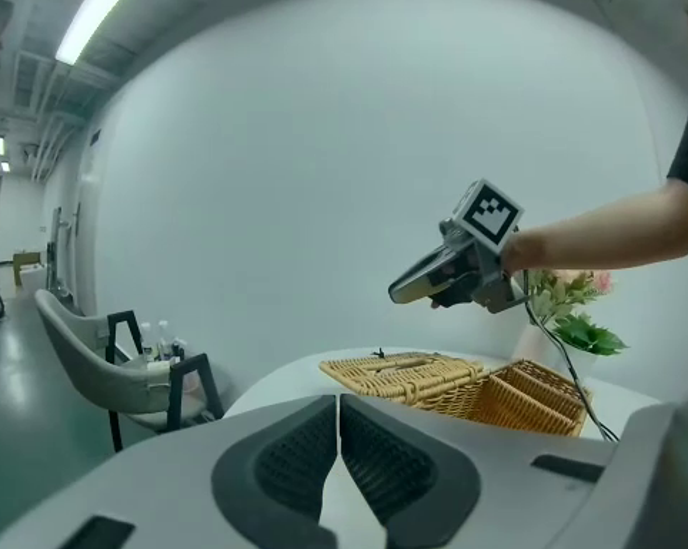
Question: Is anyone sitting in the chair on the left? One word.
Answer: No

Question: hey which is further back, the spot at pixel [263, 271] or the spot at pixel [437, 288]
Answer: The spot at pixel [263, 271].

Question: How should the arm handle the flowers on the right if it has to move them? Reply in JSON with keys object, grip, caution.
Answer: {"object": "flowers", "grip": "hold the pot or vase, not the blooms", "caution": "move slowly, keep upright and clear of the nearby cable"}

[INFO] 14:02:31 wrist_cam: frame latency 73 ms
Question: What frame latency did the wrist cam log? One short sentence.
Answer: The wrist cam logged a frame latency of 73 ms.

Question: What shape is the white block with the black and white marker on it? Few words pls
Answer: Cube-shaped

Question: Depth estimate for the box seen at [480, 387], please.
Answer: 23.3 centimeters.

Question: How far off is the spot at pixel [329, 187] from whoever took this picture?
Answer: 61.5 centimeters.

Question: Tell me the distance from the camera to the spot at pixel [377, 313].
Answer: 59.3 centimeters.

